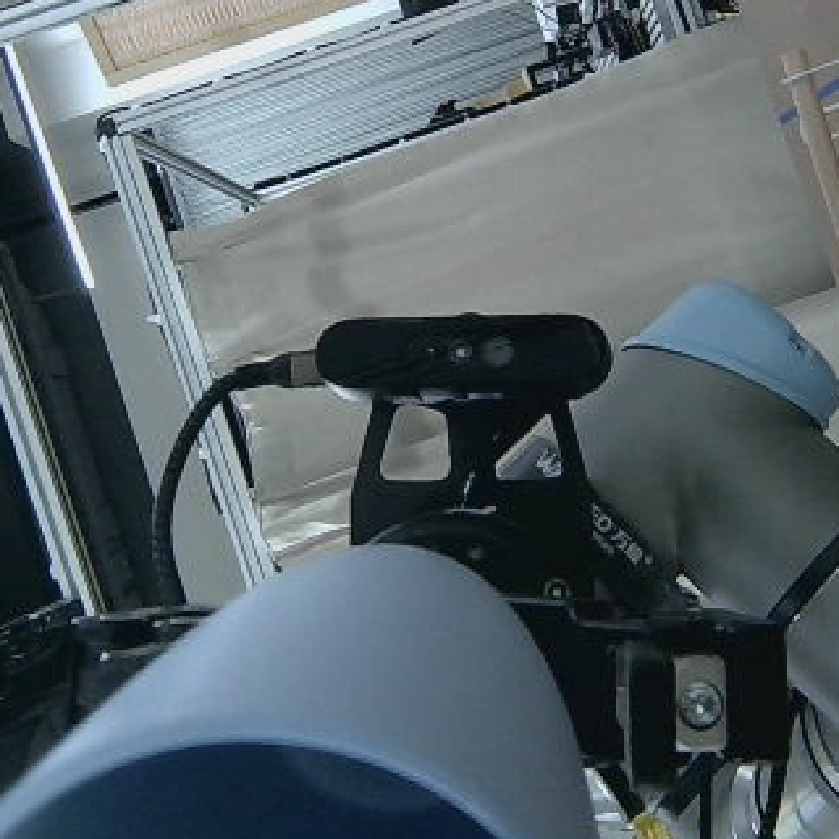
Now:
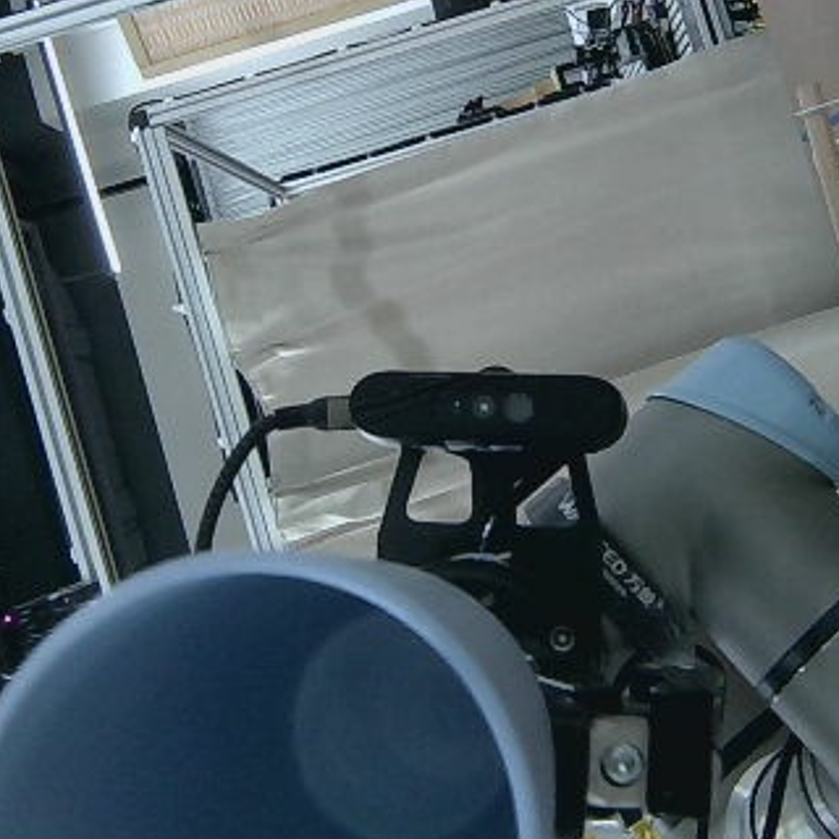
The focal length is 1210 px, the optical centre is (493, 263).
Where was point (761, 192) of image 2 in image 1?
[740, 179]
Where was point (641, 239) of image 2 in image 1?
[620, 231]
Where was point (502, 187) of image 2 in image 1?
[478, 183]
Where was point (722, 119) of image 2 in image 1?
[698, 106]
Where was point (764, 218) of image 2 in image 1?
[744, 205]
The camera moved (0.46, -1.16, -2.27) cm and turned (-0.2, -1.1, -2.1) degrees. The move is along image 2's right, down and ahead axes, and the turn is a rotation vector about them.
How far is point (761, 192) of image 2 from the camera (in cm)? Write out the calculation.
Same point in image 1: (740, 179)
Lens distortion: small
Without the rotation = (740, 179) rotated by (0.2, 1.1, 2.1) degrees = (767, 184)
Disparity in y = 184 - 192 = -8 px, too small to triangulate
Depth by eye ≈ 188.9 cm
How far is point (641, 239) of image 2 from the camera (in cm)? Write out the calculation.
Same point in image 1: (620, 231)
Lens distortion: small
Without the rotation = (620, 231) rotated by (0.2, 1.1, 2.1) degrees = (645, 232)
Disparity in y = 232 - 239 = -7 px, too small to triangulate
Depth by eye ≈ 191.0 cm
